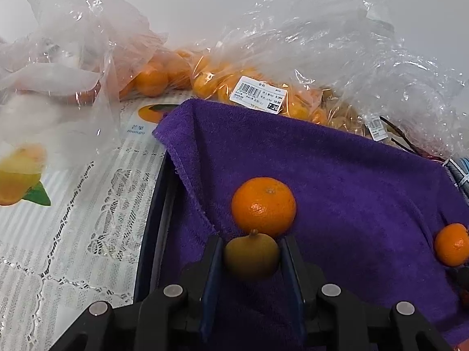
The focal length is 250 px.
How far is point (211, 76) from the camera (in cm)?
27.0
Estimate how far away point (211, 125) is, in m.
0.198
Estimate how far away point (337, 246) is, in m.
0.169
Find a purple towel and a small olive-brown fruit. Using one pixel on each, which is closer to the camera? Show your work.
Purple towel: at (357, 182), depth ≈ 23.3 cm
Small olive-brown fruit: at (251, 255), depth ≈ 10.8 cm
Depths: 10.8 < 23.3
Answer: small olive-brown fruit
